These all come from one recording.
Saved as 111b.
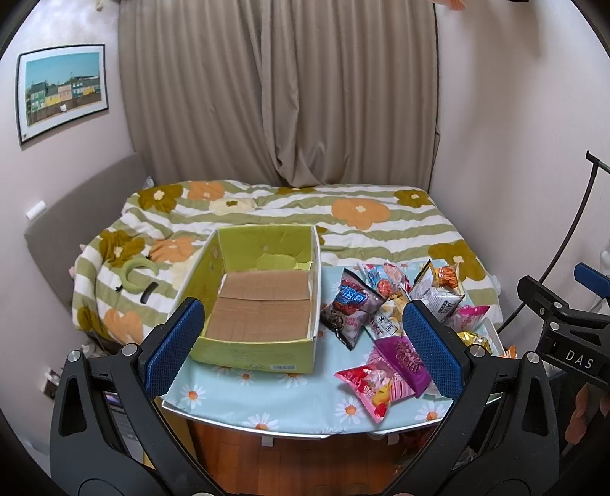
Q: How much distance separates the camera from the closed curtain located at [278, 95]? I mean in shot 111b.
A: about 1.191 metres
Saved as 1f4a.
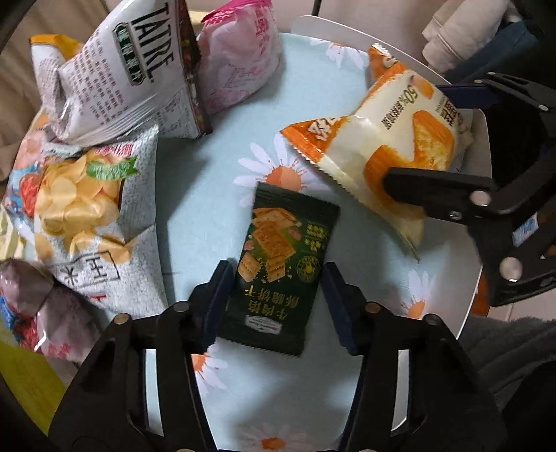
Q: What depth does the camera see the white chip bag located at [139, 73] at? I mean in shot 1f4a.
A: about 0.061 metres
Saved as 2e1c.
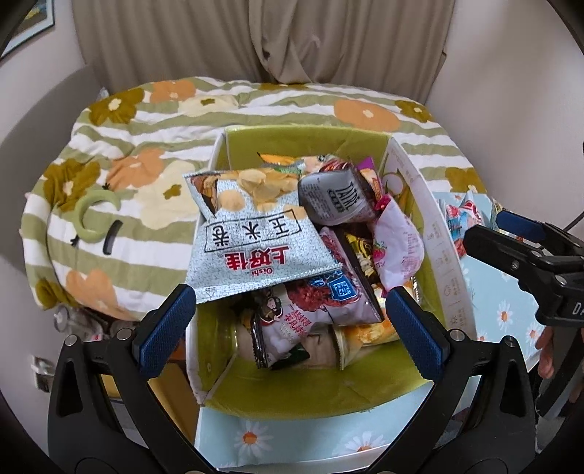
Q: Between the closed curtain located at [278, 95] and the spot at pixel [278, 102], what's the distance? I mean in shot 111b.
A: about 0.040 metres
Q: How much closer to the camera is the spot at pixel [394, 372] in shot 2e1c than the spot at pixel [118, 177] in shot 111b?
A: 0.977 metres
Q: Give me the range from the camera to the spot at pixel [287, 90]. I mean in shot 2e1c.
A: about 0.918 metres
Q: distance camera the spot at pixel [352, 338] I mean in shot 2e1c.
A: about 0.212 metres
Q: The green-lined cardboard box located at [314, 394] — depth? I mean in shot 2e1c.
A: about 0.150 metres
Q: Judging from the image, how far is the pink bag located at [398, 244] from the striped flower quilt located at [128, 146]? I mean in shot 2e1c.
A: about 0.986 metres
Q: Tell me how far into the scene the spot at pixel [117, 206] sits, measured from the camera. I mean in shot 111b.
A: about 1.092 metres
